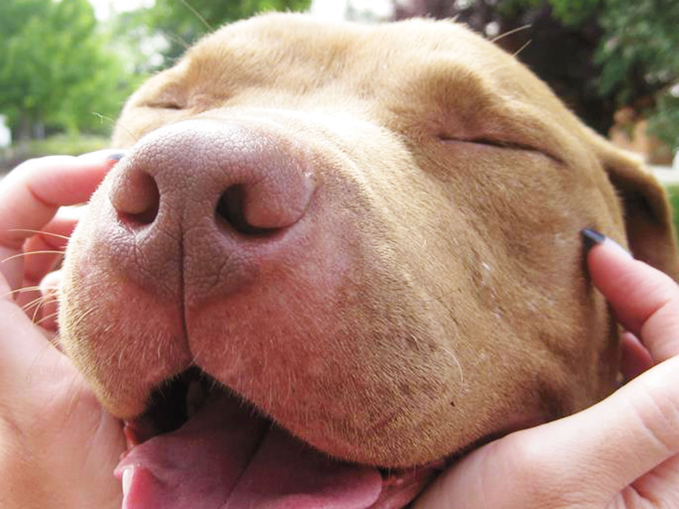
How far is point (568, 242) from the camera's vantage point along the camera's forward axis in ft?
8.25

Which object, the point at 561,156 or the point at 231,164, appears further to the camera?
the point at 561,156

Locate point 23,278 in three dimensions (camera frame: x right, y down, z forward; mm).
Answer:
(-993, 75, 2654)

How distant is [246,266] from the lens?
1464mm

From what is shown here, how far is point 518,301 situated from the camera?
2311 millimetres

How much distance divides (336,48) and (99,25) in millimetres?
38474

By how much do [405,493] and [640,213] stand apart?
1.79 metres

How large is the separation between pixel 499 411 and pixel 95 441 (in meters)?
1.01

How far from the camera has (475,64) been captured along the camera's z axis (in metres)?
2.54

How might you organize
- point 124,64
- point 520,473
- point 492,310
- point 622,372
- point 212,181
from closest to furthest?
point 212,181
point 520,473
point 492,310
point 622,372
point 124,64

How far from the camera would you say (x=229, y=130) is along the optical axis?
59.4 inches

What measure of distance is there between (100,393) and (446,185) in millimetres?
1088

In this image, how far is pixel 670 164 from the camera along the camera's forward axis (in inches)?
1500

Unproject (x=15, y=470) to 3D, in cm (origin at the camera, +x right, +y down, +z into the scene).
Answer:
(-80, 54, 209)

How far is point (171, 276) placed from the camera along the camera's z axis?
150 cm

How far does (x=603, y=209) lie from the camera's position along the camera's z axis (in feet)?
8.90

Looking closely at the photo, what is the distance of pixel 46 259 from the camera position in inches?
111

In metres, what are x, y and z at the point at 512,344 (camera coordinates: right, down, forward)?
(0.45, 0.24, 2.23)

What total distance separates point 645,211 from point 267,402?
219 cm

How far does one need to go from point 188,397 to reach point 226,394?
137 mm

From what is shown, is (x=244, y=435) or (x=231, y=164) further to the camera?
(x=244, y=435)

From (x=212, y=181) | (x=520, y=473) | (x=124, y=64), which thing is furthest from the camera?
(x=124, y=64)

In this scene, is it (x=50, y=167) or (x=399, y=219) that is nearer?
(x=399, y=219)
